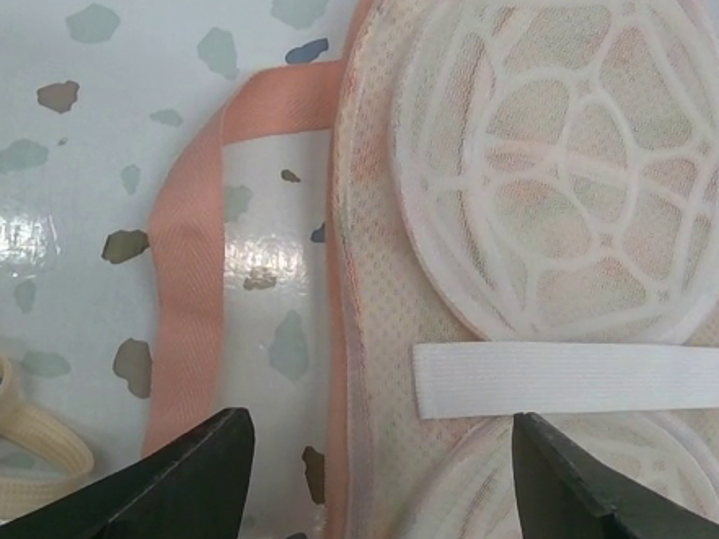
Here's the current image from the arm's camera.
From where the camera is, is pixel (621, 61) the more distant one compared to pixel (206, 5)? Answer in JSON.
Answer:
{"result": true}
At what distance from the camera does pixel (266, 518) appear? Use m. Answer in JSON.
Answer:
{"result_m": 0.189}
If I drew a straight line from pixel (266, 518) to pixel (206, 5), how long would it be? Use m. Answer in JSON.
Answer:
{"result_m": 0.157}
